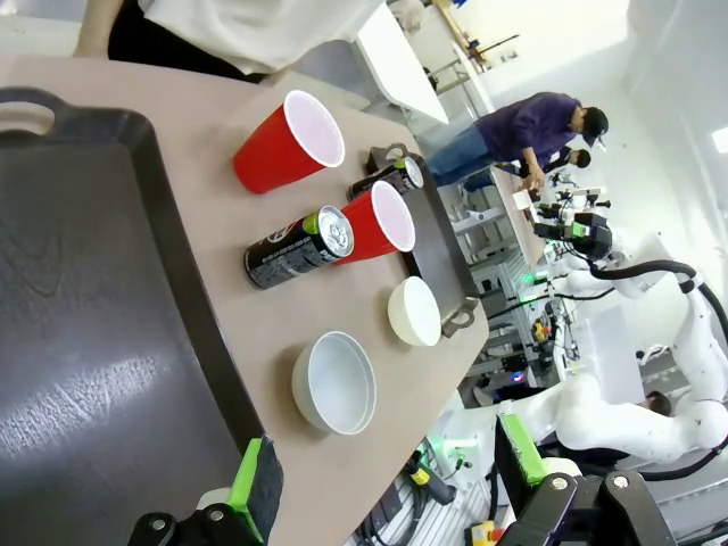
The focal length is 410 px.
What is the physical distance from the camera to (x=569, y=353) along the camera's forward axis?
3189 mm

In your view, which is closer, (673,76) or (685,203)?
(673,76)

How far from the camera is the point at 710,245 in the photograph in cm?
366.7

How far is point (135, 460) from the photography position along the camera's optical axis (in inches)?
10.13

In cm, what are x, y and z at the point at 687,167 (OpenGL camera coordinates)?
(369.5, 149.4, -363.0)

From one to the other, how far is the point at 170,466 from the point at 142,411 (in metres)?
0.050

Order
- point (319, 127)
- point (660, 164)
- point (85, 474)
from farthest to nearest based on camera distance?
point (660, 164) > point (319, 127) > point (85, 474)

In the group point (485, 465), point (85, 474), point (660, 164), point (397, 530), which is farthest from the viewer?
point (660, 164)

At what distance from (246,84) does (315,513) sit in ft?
1.761

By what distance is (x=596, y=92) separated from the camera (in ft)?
13.524

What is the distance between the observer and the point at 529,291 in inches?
117.11

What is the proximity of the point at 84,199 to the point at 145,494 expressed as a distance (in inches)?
9.29

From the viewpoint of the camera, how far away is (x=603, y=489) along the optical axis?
79 millimetres

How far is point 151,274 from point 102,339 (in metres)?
0.075

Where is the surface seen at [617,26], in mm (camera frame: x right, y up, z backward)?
(2850, 3127, -3417)

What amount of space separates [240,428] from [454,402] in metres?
0.913

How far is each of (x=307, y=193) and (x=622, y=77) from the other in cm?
533.5

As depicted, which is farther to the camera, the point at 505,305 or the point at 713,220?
the point at 713,220

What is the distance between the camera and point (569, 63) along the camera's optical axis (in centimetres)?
390.1

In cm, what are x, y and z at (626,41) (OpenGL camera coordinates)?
(297.7, 297.5, -347.9)

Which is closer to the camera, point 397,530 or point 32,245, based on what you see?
point 32,245

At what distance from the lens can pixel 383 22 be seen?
140.6 centimetres

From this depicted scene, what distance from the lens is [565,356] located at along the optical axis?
10.205 feet
